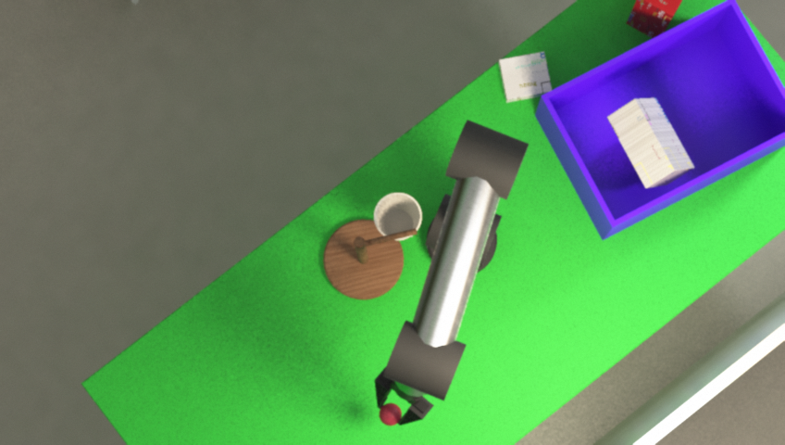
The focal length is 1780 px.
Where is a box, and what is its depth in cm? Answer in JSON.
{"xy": [650, 142], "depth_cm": 306.6}
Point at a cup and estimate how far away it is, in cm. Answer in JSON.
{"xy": [397, 214], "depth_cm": 314.2}
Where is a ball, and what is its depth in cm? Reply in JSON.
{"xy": [390, 413], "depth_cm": 306.9}
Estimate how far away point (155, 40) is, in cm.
393.3
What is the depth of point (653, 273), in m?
3.214
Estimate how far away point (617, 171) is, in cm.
323.8
